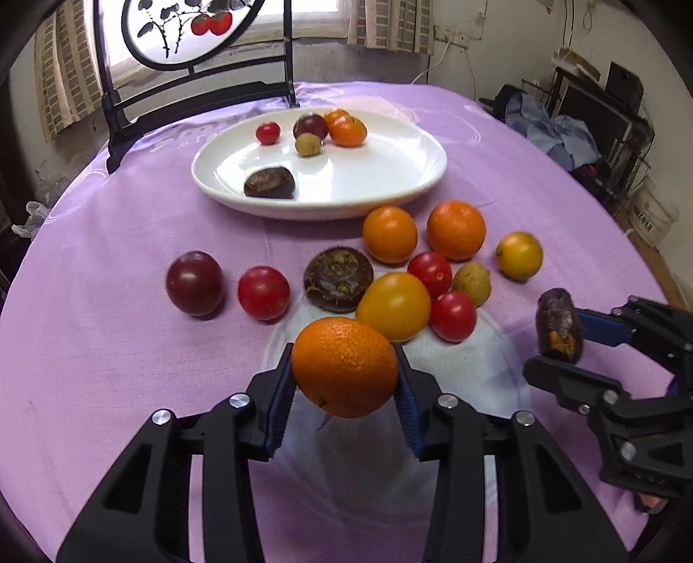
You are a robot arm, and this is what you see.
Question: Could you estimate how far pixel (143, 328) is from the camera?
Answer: approximately 14.6 cm

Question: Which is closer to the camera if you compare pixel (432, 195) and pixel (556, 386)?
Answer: pixel (556, 386)

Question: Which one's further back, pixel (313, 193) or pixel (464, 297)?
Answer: pixel (313, 193)

